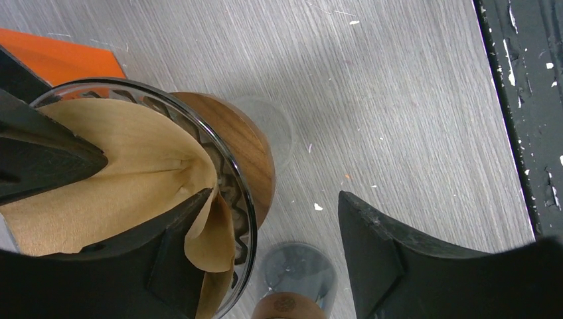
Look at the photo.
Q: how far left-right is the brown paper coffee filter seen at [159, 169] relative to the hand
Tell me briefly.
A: Something like 5 centimetres left.
